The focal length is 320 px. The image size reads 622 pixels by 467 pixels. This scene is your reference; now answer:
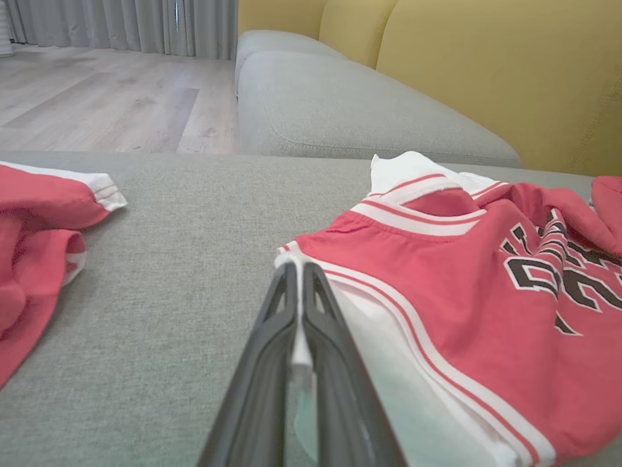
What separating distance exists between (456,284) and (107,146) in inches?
54.97

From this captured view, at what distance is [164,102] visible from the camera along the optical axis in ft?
5.735

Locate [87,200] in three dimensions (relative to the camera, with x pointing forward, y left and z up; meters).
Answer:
(0.197, 0.144, 0.022)

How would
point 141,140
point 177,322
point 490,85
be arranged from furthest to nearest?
point 141,140 > point 490,85 > point 177,322

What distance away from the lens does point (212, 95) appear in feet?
6.541

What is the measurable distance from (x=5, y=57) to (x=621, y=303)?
3514 mm

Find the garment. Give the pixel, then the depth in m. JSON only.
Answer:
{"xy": [467, 279], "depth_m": 0.177}

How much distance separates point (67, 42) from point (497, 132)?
3.710 meters

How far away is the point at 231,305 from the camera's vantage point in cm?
17.2

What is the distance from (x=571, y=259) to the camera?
245 millimetres

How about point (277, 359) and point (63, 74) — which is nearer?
point (277, 359)

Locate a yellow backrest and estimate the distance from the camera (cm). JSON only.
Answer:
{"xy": [532, 78], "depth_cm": 72.2}

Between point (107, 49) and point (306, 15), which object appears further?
point (107, 49)

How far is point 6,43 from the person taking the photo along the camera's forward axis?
2213mm

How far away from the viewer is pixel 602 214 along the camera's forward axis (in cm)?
30.1

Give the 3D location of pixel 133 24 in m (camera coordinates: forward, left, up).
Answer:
(2.882, 1.644, 1.934)

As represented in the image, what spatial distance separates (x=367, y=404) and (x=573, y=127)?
81.1 cm

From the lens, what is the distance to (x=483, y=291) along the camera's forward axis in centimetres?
17.7

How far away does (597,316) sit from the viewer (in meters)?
0.201
